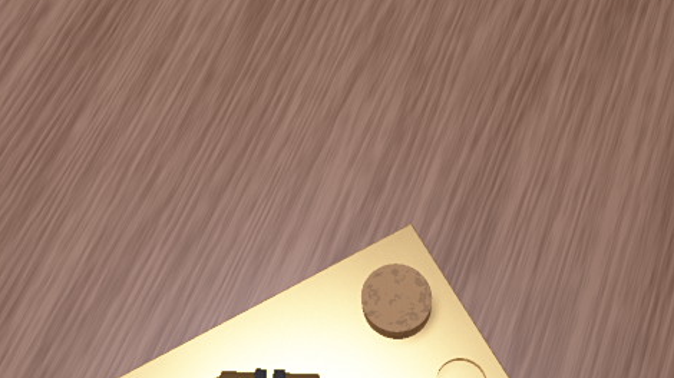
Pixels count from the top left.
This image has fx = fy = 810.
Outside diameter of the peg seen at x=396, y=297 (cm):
2.2 cm
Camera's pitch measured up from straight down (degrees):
25°
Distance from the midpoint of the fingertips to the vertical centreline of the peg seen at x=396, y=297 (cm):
5.2 cm
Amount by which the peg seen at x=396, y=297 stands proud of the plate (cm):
0.9 cm
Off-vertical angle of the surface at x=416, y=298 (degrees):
90°
